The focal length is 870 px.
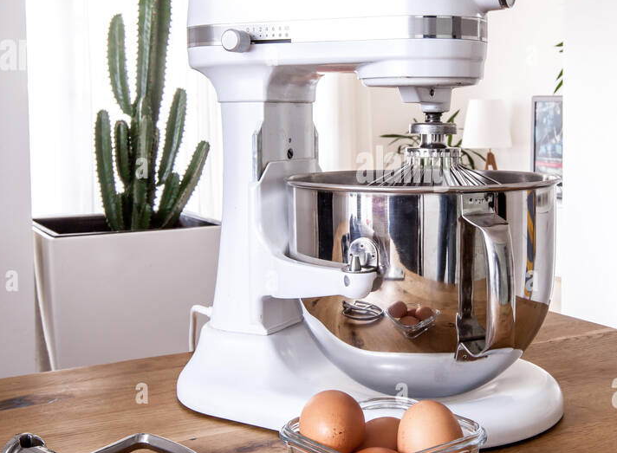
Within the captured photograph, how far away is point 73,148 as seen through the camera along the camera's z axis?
192 inches

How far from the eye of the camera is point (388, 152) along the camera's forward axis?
553 centimetres

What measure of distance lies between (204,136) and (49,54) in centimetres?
93

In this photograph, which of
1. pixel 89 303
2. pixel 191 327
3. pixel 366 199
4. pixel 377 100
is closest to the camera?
pixel 366 199

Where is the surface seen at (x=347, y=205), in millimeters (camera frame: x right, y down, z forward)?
(33, -18, 736)

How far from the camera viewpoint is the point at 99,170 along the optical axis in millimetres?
2475

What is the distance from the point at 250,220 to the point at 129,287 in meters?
1.42

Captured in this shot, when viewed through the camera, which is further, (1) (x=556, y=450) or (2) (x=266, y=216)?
(2) (x=266, y=216)

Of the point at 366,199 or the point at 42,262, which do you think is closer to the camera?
the point at 366,199

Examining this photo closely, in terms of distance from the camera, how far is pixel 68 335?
7.17ft

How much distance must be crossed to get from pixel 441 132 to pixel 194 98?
447cm

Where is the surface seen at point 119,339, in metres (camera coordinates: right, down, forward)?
(-0.47, 0.28, 2.23)

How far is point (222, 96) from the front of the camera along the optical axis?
0.90 meters

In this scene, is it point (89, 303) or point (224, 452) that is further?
point (89, 303)

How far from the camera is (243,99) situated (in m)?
0.89

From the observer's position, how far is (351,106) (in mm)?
5439

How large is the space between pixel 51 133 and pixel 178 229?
2.76 meters

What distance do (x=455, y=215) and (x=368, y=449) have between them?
0.20 meters

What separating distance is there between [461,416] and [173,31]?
488 centimetres

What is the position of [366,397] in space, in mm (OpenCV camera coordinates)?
(55, 160, 814)

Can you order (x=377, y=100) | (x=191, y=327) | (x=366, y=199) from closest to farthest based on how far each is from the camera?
(x=366, y=199)
(x=191, y=327)
(x=377, y=100)

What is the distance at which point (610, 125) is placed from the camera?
97.8 inches

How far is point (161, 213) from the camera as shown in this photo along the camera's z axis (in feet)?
8.28
